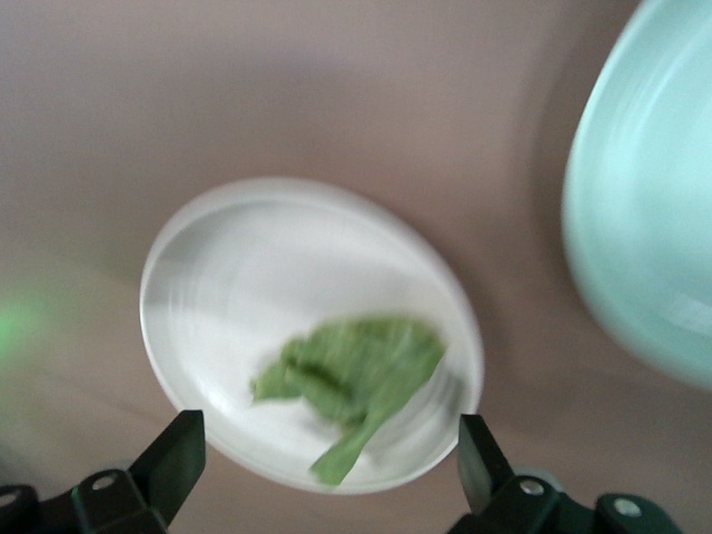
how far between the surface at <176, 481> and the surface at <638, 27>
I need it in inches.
about 8.2 in
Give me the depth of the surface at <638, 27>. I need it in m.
about 0.143 m
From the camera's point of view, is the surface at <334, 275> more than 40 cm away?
no
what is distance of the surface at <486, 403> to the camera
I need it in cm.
about 24.8 cm
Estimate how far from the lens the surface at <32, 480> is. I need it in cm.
about 41.3 cm
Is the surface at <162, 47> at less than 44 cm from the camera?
yes
